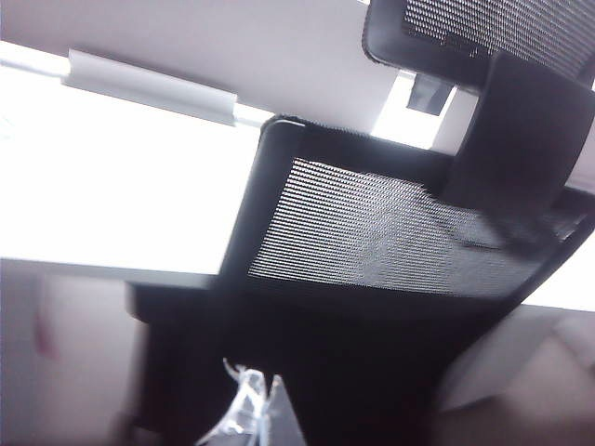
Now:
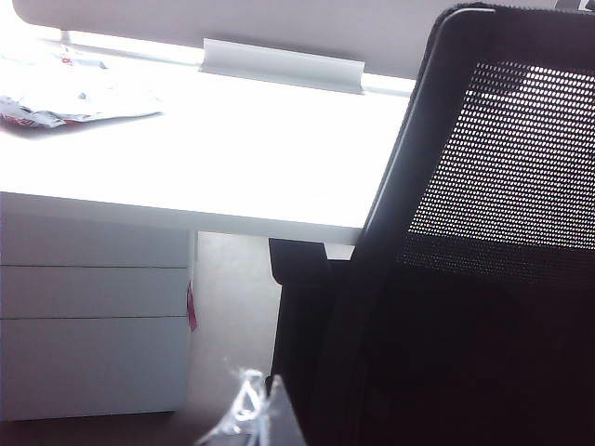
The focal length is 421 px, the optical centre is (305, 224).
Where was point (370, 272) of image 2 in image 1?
[217, 309]
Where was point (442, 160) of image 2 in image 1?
[273, 223]
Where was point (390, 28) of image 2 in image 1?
[262, 66]
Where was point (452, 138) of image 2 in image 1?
[279, 207]
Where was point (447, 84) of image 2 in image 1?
[272, 170]
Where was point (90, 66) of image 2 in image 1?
out of view
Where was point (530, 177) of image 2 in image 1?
[341, 239]
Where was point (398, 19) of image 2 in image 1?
[269, 59]
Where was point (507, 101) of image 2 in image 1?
[319, 186]
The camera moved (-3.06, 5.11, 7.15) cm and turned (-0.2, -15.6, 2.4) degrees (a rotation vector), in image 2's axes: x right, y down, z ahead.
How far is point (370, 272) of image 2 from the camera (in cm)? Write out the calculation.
Same point in image 1: (217, 309)
Lens distortion: small
With the camera's turn undone = (217, 309) rotated by (0.2, 15.6, -2.4) degrees = (336, 307)
Disparity in y = 307 - 272 = 35 px
Pixels from centre = 307 - 224 = 83 px
Depth = (focal length × move down - pixels from centre × move ahead) / disparity = (421 × 5.11 - 83 × 7.15) / 35 = (2151.31 - 593.45) / 35 = 1557.86 / 35 = 44.5 cm
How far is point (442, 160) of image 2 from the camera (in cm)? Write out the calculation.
Same point in image 1: (273, 223)
Lens distortion: small
With the camera's turn undone = (273, 223) rotated by (0.2, 15.6, -2.4) degrees = (389, 220)
Disparity in y = 220 - 160 = 60 px
Pixels from centre = 220 - 224 = -4 px
Depth = (focal length × move down - pixels from centre × move ahead) / disparity = (421 × 5.11 - (-4) × 7.15) / 60 = (2151.31 - (-28.6)) / 60 = 2179.91 / 60 = 36.3 cm
